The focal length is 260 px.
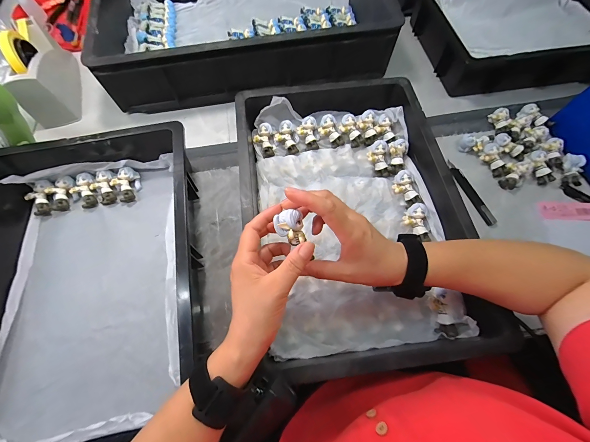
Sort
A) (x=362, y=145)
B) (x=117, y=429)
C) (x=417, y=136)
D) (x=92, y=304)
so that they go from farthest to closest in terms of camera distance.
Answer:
(x=362, y=145) > (x=417, y=136) > (x=92, y=304) > (x=117, y=429)

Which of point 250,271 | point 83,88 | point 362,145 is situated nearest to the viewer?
point 250,271

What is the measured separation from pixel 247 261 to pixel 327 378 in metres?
0.151

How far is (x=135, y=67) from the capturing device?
453mm

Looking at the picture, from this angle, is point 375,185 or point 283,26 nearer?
point 375,185

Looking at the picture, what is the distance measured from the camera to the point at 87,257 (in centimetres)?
40.0

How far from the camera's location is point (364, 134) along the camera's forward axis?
490 millimetres

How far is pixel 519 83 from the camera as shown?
22.46 inches

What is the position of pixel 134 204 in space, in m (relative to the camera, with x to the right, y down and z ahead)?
(-0.278, -0.028, 0.451)

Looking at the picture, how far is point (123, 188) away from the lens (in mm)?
441

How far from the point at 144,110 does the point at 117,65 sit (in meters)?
0.094

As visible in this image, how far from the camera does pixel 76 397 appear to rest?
0.344 metres

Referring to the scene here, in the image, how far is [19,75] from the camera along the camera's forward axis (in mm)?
445

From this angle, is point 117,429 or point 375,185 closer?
point 117,429

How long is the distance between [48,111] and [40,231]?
9.51 inches

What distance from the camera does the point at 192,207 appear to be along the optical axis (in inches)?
18.00

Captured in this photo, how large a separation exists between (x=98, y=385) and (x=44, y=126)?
1.626 ft

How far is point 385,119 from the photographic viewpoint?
47.9cm

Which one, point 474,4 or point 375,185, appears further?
point 474,4

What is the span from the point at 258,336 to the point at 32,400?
36.3 centimetres

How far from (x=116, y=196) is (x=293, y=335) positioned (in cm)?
37.6

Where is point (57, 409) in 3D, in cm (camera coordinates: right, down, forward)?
(-31.2, 24.8, 34.2)

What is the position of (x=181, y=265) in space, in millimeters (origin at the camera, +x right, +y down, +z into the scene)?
(-142, 56, 327)
